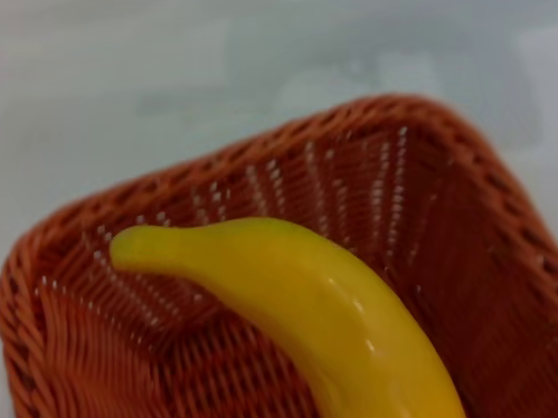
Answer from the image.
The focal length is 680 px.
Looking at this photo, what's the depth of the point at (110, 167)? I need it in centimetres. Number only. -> 39.1
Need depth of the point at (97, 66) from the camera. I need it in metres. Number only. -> 0.429
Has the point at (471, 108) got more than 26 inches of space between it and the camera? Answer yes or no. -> No.
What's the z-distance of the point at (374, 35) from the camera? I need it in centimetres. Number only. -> 42.4
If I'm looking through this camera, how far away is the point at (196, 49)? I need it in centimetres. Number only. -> 43.0
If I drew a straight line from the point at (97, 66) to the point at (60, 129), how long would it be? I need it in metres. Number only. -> 0.050
